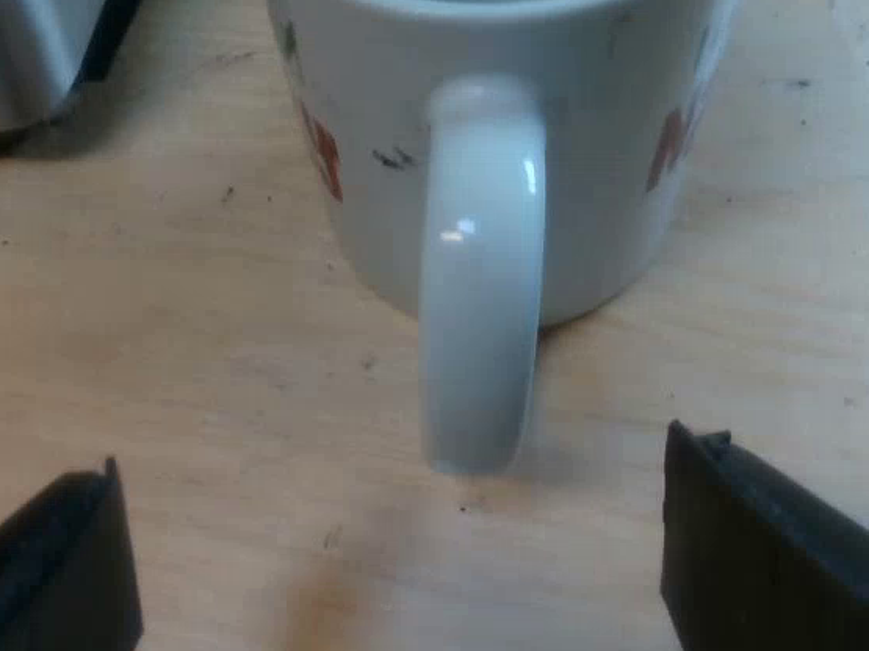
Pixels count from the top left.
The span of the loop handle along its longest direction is 6.0cm.
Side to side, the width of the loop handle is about 1.7cm.
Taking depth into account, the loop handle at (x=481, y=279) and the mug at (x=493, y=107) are 2.5cm apart.
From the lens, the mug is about 13.4cm away.
